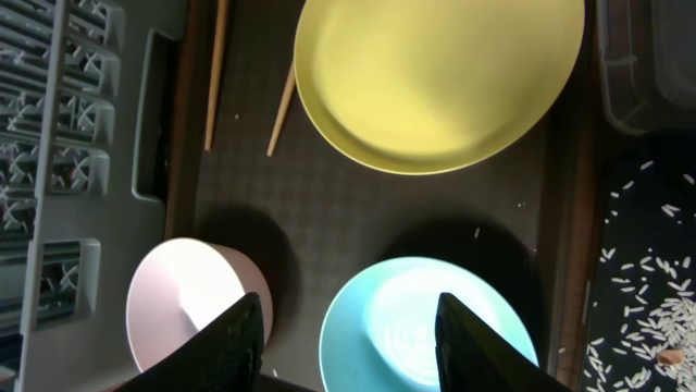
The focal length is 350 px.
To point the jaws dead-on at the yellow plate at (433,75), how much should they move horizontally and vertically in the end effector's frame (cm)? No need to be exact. 6 centimetres right / 5 centimetres up
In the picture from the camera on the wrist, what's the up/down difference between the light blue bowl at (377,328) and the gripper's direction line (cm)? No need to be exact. 12 centimetres down
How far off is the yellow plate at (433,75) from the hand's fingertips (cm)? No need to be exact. 20 centimetres
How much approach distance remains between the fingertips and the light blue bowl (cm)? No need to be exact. 11 centimetres
